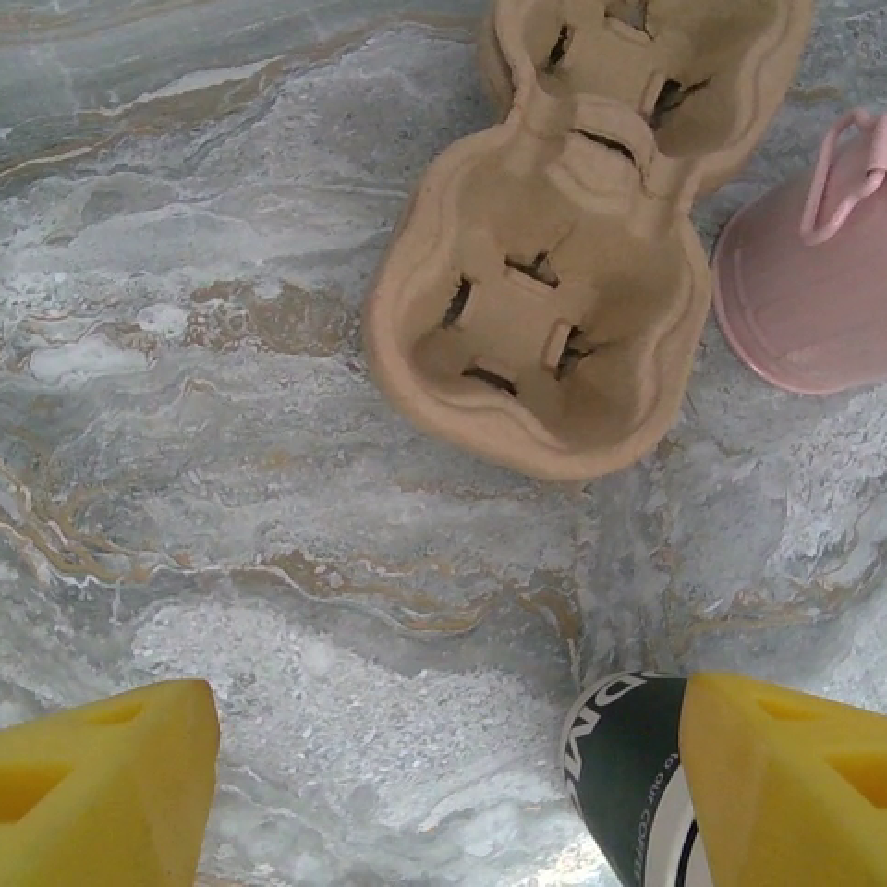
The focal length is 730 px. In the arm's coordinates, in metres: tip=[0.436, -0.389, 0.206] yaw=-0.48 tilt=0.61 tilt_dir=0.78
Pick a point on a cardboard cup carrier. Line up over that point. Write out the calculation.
Cardboard cup carrier: at (547, 278)
Spot straight below the gripper: (343, 604)
Error right in the image ≈ 0.074 m
Error up in the image ≈ 0.123 m
Image right, in the arm's axes = (cos(yaw), sin(yaw)) = (cos(-0.48), sin(-0.48)) = (0.887, -0.462)
Image up, in the arm's axes = (-sin(yaw), cos(yaw)) = (0.462, 0.887)
Move = error right × image right + error up × image up = 0.074 × (0.887, -0.462) + 0.123 × (0.462, 0.887) = (0.122, 0.075) m
New position = tip + move = (0.436, -0.389) + (0.122, 0.075) = (0.558, -0.314) m
Distance to move = √(0.122² + 0.075²) = 0.143 m
Already lined up (within 0.02 m)? 0.143 ≥ 0.02, so no
